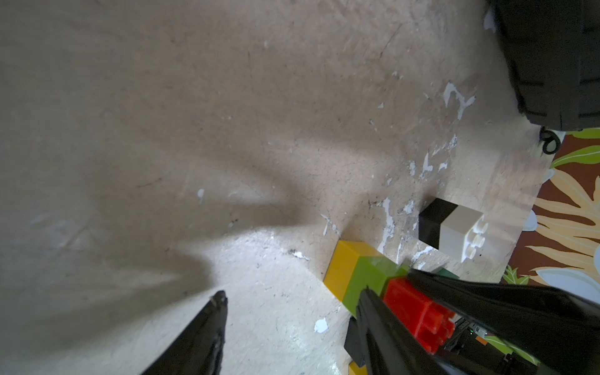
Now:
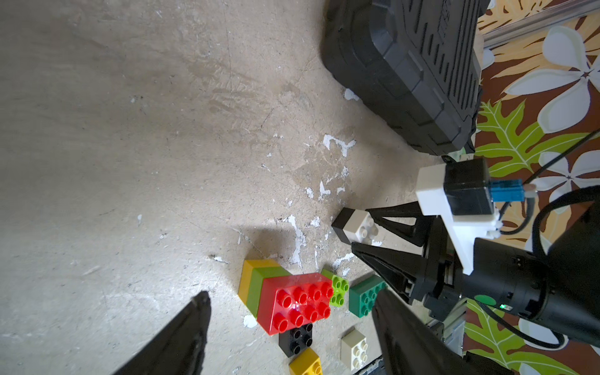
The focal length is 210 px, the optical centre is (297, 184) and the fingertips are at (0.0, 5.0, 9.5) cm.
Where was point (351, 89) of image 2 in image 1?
[496, 10]
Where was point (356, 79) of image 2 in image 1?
out of view
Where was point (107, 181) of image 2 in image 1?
[149, 126]
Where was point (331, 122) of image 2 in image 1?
[460, 63]
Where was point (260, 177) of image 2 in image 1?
[364, 140]
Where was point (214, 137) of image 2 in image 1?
[317, 64]
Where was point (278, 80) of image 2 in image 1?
out of view
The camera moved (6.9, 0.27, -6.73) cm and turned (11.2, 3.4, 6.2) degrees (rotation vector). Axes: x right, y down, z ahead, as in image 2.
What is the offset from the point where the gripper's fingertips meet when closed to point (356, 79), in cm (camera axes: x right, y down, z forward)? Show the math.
In image 1: out of view, so can't triangulate
Depth by eye ≈ 22.9 cm
Right of the camera ≈ 6.4 cm
Down from the camera ≈ -10.7 cm
Offset = (right, down, depth) − fingertips = (6.4, -10.7, 22.9) − (0.0, 5.0, 9.5) = (6.4, -15.7, 13.4) cm
Between the fingers? no
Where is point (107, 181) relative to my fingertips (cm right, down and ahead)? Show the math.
In image 1: (149, 126)
Lens distortion: small
Corrected for the turn = (149, 126) rotated by (-11.2, -3.4, -6.2) degrees = (131, 184)
Parallax in x = 131 − 107 = 24 px
Pixels from centre = 131 − 297 = -166 px
Depth = (focal length × move right − pixels from centre × move ahead) / parallax = (210 × 6.9 − (-166) × (-6.73)) / 24 = (1449 − 1117.18) / 24 = 331.82 / 24 = 13.8 cm
Right of the camera = (x − centre x) × depth / focal length = (107 − 297) × 13.8 / 210 = -12.5 cm
Down from the camera = (y − centre y) × depth / focal length = (181 − 184) × 13.8 / 210 = -0.2 cm
Offset = (right, down, depth) − fingertips = (-12.5, -0.2, 13.8) − (0.0, 5.0, 9.5) = (-12.5, -5.2, 4.3) cm
Between the fingers? no
